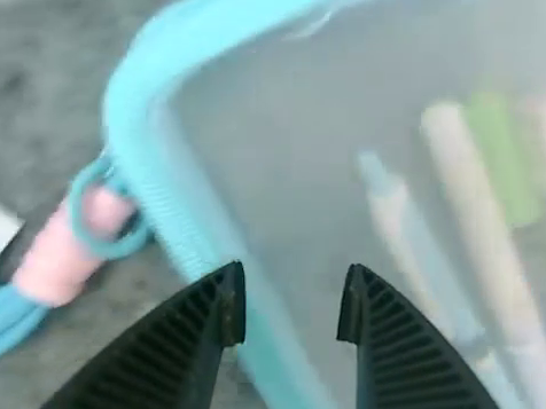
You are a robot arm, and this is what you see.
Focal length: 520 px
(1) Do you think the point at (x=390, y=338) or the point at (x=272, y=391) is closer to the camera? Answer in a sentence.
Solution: The point at (x=390, y=338) is in front.
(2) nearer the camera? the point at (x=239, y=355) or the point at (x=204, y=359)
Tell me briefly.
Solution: Should be the point at (x=204, y=359).
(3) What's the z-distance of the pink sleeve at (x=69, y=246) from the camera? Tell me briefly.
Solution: Somewhere near 128 mm.
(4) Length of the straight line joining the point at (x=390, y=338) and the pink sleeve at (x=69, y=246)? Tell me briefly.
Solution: Close to 79 mm.
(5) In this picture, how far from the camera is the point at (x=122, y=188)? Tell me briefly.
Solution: Approximately 128 mm.
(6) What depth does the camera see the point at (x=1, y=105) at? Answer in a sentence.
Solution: It's about 120 mm away.
